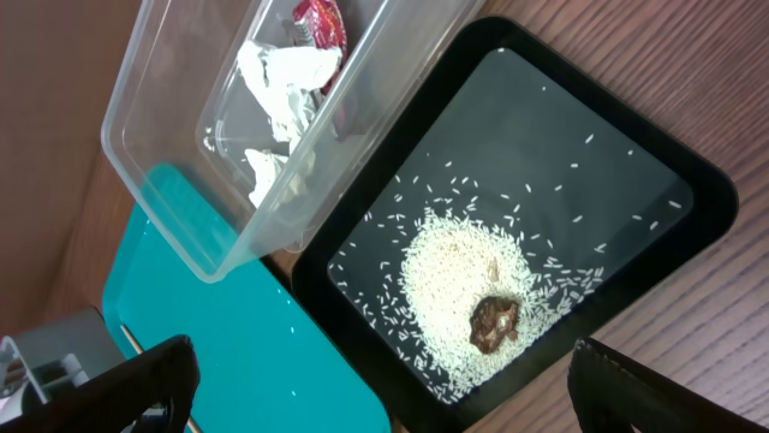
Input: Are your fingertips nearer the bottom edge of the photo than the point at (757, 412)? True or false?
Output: False
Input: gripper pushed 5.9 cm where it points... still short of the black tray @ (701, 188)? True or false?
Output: True
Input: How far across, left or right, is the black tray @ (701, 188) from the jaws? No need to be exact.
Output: Right by 7 in
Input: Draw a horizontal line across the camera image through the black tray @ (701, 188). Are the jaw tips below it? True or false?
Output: True
